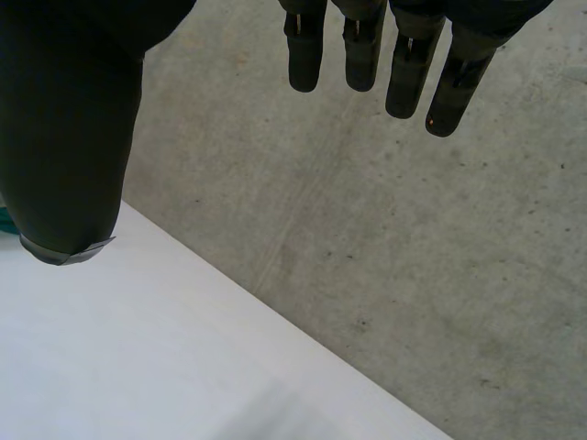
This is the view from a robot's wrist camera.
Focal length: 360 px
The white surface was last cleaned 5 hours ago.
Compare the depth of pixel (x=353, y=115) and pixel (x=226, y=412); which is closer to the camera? pixel (x=226, y=412)
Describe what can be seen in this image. A black robot hand with a thick thumb-like part at the left and slim fingers at the top is seen above a plain white surface and a speckled grey concrete one, with a bit of something teal at the left edge.
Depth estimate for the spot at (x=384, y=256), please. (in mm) about 620 mm
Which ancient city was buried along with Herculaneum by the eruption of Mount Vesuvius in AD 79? Pompeii
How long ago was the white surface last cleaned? 5 hours ago
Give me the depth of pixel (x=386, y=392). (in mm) about 608 mm
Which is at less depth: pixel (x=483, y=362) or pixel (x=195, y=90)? pixel (x=483, y=362)
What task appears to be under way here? No clear task can be made out; the hand isn't visibly holding anything.
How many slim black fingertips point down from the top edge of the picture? Four
